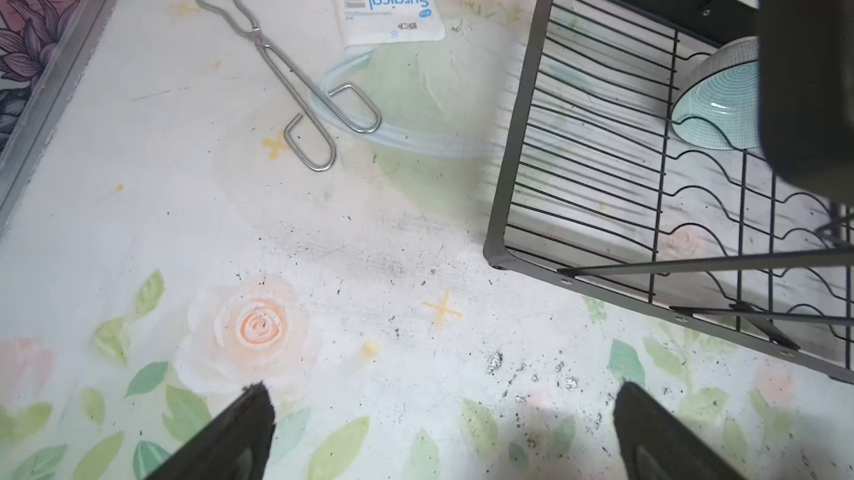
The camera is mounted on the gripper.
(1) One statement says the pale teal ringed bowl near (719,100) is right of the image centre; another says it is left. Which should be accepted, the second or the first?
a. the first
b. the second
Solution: a
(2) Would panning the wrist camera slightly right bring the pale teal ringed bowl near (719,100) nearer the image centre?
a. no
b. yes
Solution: b
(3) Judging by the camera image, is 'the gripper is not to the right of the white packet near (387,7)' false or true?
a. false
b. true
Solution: a
